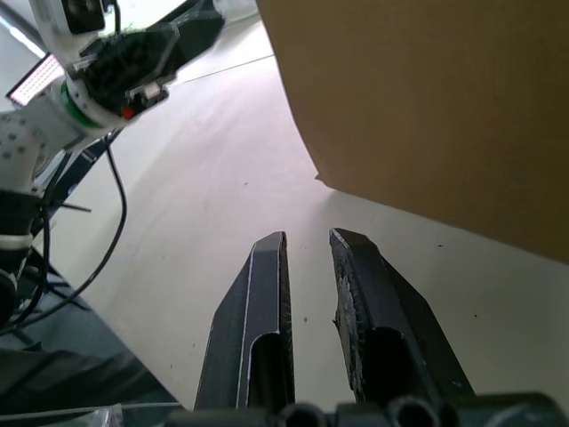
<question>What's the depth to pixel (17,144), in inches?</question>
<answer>11.0 inches</answer>
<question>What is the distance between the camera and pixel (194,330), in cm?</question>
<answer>24.6 centimetres</answer>
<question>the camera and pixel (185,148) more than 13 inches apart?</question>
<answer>Yes</answer>
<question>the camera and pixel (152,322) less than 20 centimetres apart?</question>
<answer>No</answer>
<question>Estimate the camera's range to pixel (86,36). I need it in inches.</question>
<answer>10.1 inches</answer>
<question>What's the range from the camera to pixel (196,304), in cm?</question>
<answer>26.0 centimetres</answer>
